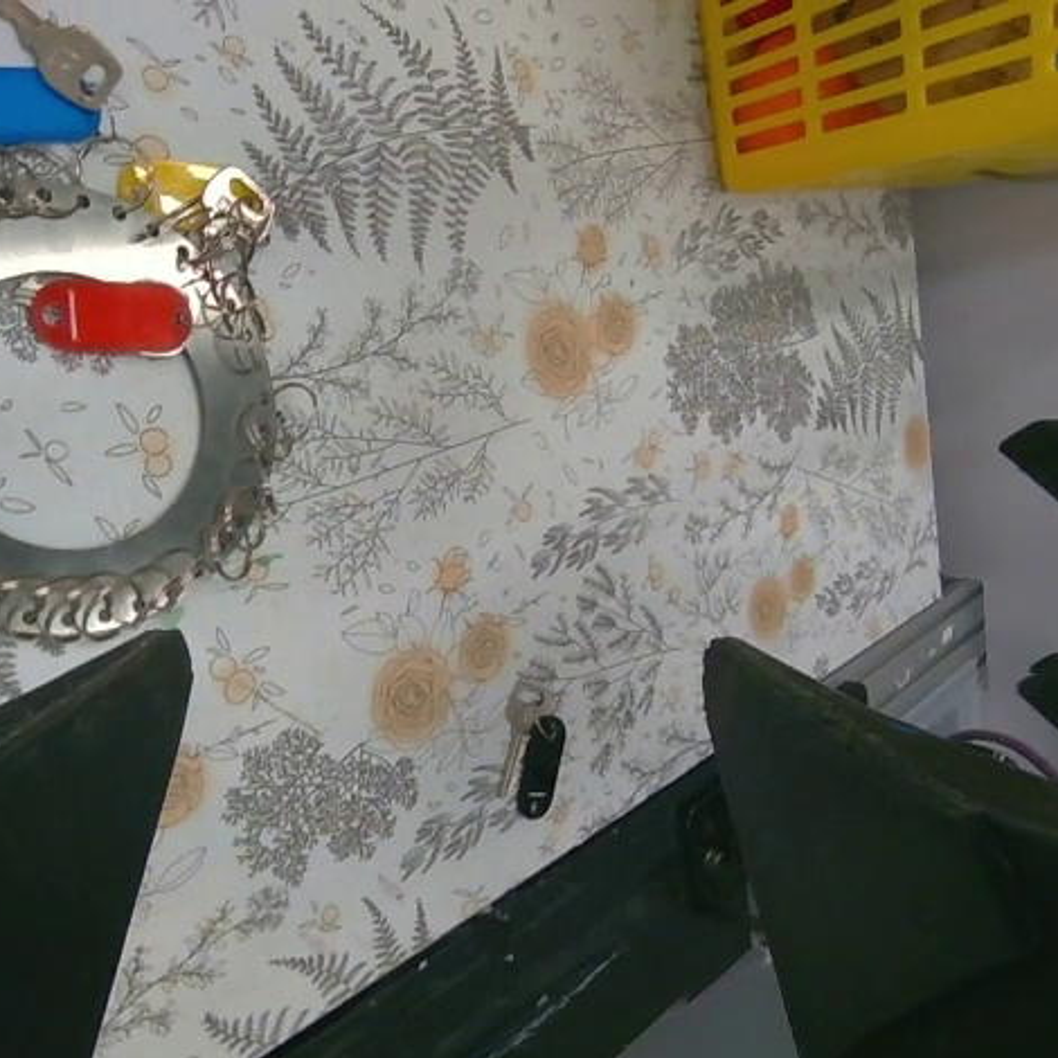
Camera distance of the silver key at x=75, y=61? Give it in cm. Roughly 27.3cm.
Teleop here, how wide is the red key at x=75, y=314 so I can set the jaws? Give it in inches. It measures about 0.9in.
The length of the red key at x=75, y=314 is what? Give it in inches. I'd put the red key at x=75, y=314 at 1.9in.
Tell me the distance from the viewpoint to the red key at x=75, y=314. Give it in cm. About 27.4cm.
